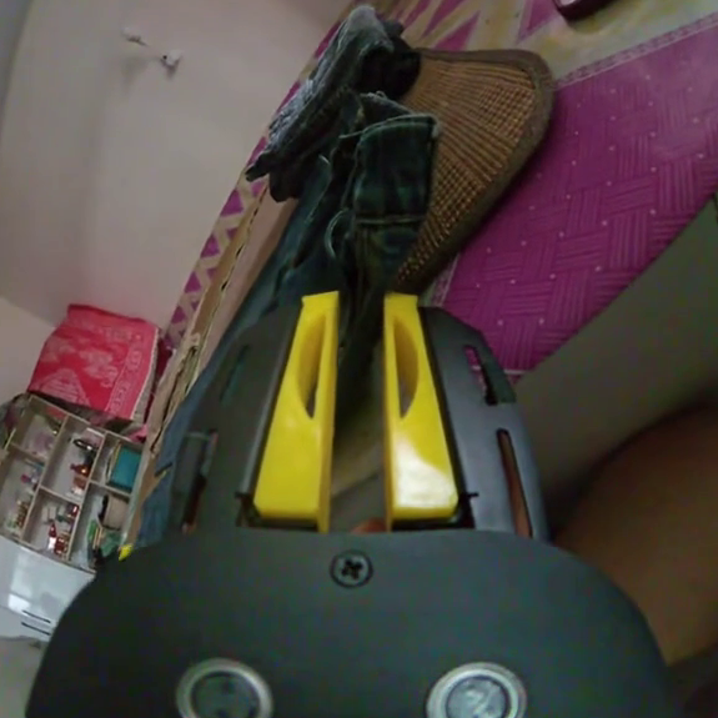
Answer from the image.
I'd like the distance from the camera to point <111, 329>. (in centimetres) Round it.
295 centimetres
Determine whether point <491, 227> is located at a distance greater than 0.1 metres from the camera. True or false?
true
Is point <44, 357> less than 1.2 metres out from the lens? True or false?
false
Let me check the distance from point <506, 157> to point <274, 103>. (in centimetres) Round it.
231 centimetres
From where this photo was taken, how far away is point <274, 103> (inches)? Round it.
74 inches
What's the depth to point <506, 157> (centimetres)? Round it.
23 centimetres
